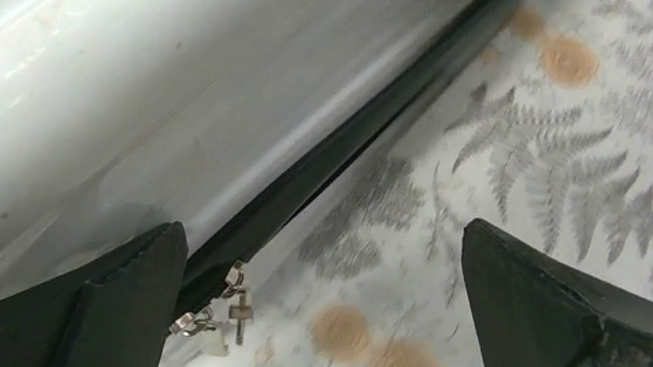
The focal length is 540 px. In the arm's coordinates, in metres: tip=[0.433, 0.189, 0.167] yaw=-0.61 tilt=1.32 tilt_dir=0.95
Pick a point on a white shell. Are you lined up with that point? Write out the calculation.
White shell: at (152, 37)
Spot straight below the gripper: (318, 326)
Gap right in the image ~ -0.036 m
Gap up in the image ~ 0.027 m
Image right, in the arm's axes = (cos(yaw), sin(yaw)) = (cos(-0.61), sin(-0.61)) = (0.820, -0.573)
Image up, in the arm's axes = (-sin(yaw), cos(yaw)) = (0.573, 0.820)
Move = gap right * image right + gap up * image up = -0.036 * (0.820, -0.573) + 0.027 * (0.573, 0.820) = (-0.014, 0.043) m
New position = tip + move = (0.433, 0.189) + (-0.014, 0.043) = (0.419, 0.232) m
Distance to move = sqrt((-0.014)**2 + 0.043**2) = 0.045 m
Lined up (within 0.02 m)? 0.045 >= 0.02, so no
